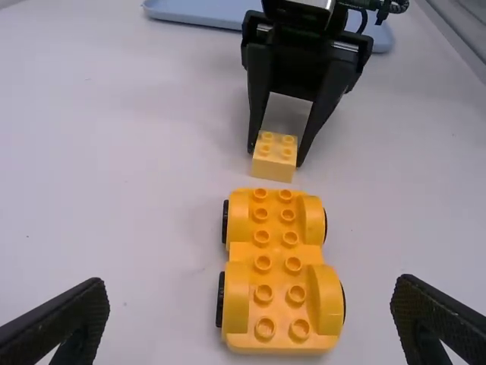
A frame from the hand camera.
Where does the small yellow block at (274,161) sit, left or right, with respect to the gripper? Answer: Right!
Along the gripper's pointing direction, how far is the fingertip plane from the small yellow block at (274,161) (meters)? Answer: 0.132 m.
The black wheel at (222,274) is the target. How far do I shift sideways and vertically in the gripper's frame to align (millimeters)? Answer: Go 14 mm left and 34 mm down.
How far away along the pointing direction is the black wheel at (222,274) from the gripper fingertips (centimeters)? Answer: About 4.5 cm along the axis.
